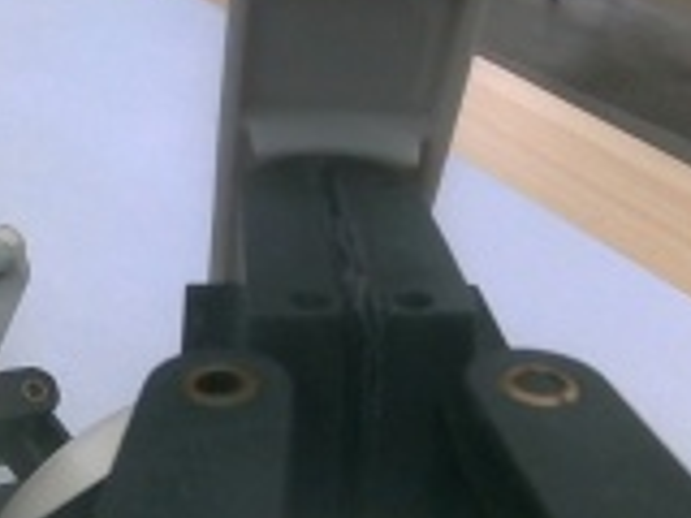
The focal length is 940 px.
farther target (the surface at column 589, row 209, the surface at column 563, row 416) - The surface at column 589, row 209.
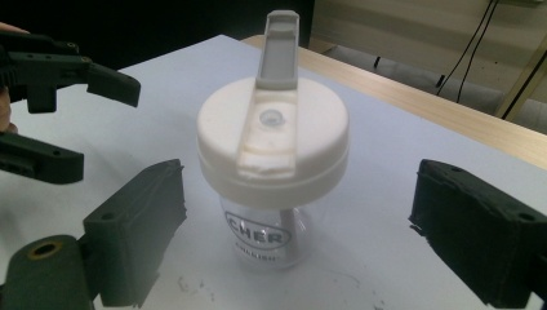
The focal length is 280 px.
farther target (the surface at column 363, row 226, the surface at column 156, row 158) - The surface at column 156, row 158.
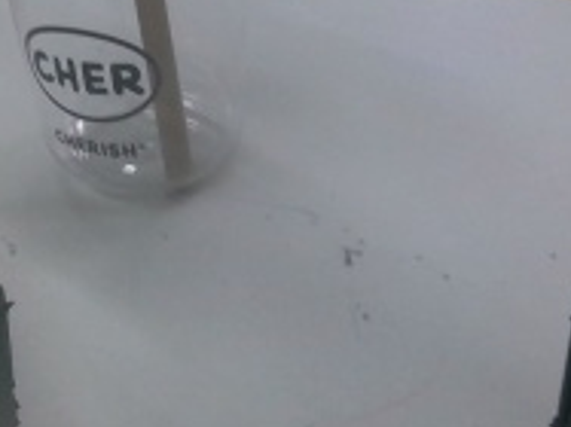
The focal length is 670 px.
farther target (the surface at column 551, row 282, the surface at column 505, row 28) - The surface at column 505, row 28.
